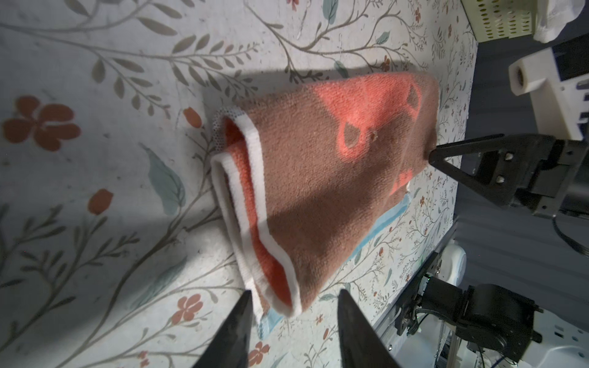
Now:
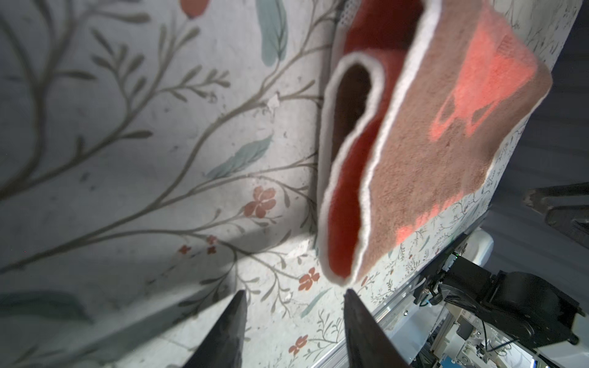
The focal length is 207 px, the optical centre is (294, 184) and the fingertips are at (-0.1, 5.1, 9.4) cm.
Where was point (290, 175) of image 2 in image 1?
[212, 277]
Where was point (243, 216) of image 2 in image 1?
[172, 325]
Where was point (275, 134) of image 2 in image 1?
[189, 255]
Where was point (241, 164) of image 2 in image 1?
[161, 288]
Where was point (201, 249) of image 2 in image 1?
[134, 365]
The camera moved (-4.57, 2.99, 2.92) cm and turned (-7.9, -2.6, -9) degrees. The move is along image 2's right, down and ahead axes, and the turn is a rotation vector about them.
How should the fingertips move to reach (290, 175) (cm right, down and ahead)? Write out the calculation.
Same point in image 1: (212, 277)
Lens distortion: small
Corrected for the turn = (212, 277) rotated by (7.9, 2.6, 9) degrees = (216, 231)
Shift in x = 216 − 290 = -74 px
Pixels from centre = 216 − 294 = -78 px
Depth = (focal length × move right − pixels from centre × move ahead) ÷ shift = (207 × (-4.57) − (-78) × 2.92) ÷ (-74) = (-945.99 − (-227.76)) ÷ (-74) = -718.23 ÷ (-74) = 9.7 cm
Right of the camera = (x − centre x) × depth ÷ focal length = (290 − 294) × 9.7 ÷ 207 = -0.2 cm
Down from the camera = (y − centre y) × depth ÷ focal length = (175 − 184) × 9.7 ÷ 207 = -0.4 cm
From the fingertips = (right, down, depth) − fingertips = (-0.2, -0.4, 9.7) − (-0.1, 5.1, 9.4) = (-0.1, -5.5, 0.3) cm
Would closing now pinch that exact spot? no
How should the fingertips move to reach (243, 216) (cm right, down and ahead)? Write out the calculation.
Same point in image 1: (172, 325)
Lens distortion: small
Corrected for the turn = (172, 325) rotated by (7.9, 2.6, 9) degrees = (176, 266)
Shift in x = 176 − 243 = -67 px
Pixels from centre = 176 − 294 = -118 px
Depth = (focal length × move right − pixels from centre × move ahead) ÷ shift = (207 × (-4.57) − (-118) × 2.92) ÷ (-67) = (-945.99 − (-344.56)) ÷ (-67) = -601.43 ÷ (-67) = 9.0 cm
Right of the camera = (x − centre x) × depth ÷ focal length = (243 − 294) × 9.0 ÷ 207 = -2.2 cm
Down from the camera = (y − centre y) × depth ÷ focal length = (216 − 184) × 9.0 ÷ 207 = 1.4 cm
From the fingertips = (right, down, depth) − fingertips = (-2.2, 1.4, 9.0) − (-0.1, 5.1, 9.4) = (-2.1, -3.7, -0.4) cm
Would closing now pinch that exact spot? no
